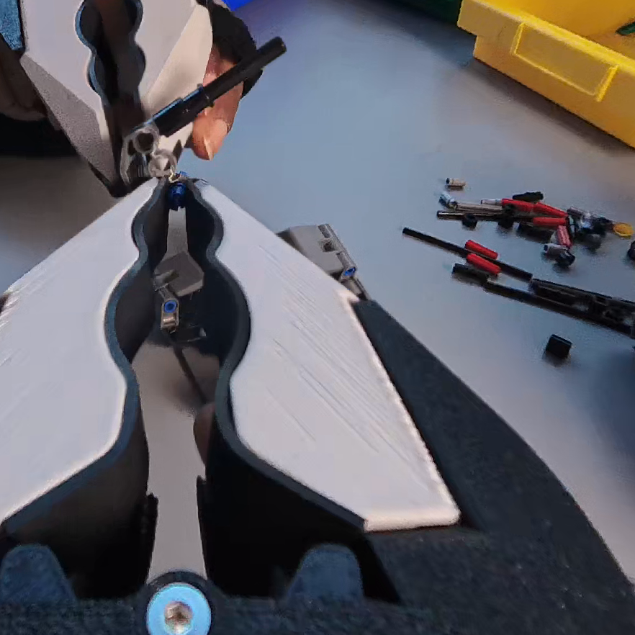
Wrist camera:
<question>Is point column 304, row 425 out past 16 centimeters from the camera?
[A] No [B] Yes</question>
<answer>[A] No</answer>
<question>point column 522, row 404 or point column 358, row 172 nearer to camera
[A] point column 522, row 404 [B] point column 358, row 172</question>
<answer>[A] point column 522, row 404</answer>
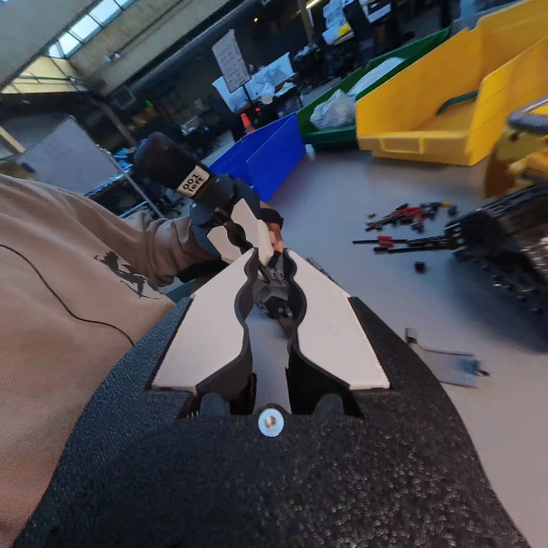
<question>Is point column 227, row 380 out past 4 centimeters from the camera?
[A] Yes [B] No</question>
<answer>[A] Yes</answer>
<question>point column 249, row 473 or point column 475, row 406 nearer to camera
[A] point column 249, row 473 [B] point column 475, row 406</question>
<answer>[A] point column 249, row 473</answer>
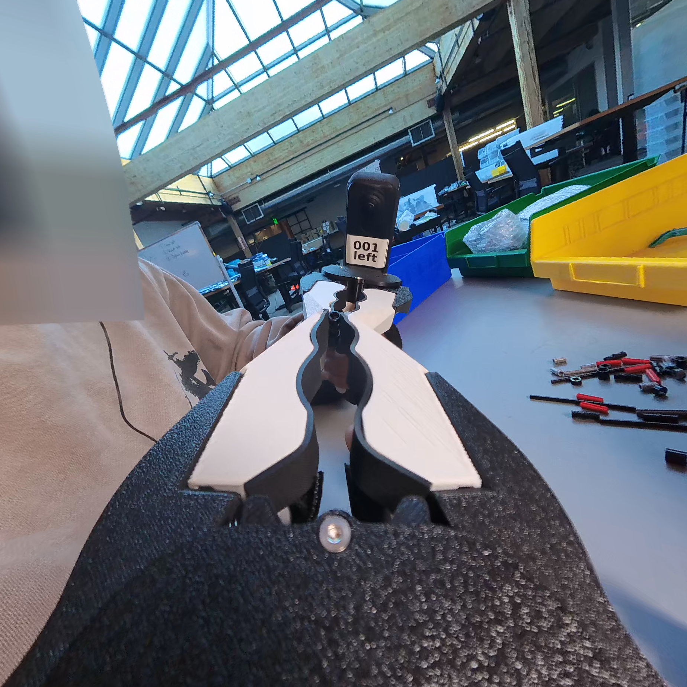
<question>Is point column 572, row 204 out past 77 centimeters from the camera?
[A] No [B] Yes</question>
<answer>[A] No</answer>
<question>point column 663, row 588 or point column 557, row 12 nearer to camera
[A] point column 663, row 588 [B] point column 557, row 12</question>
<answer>[A] point column 663, row 588</answer>
